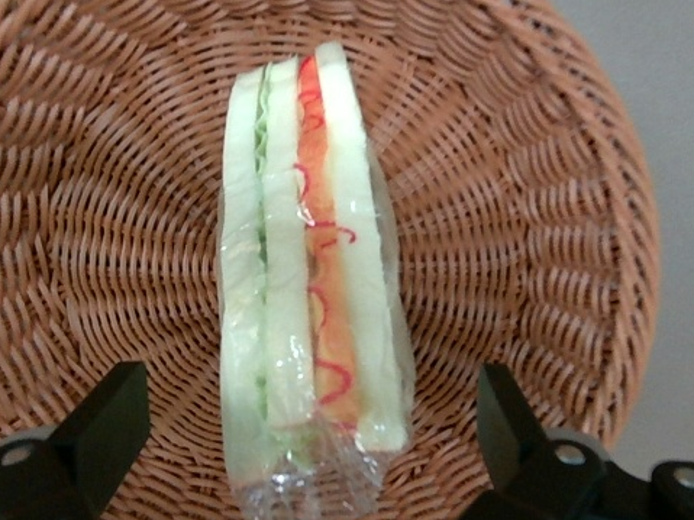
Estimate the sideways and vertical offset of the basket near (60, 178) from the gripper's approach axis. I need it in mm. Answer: 124 millimetres to the left; 43 millimetres up.
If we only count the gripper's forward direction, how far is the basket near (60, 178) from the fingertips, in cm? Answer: Roughly 10.1 centimetres.
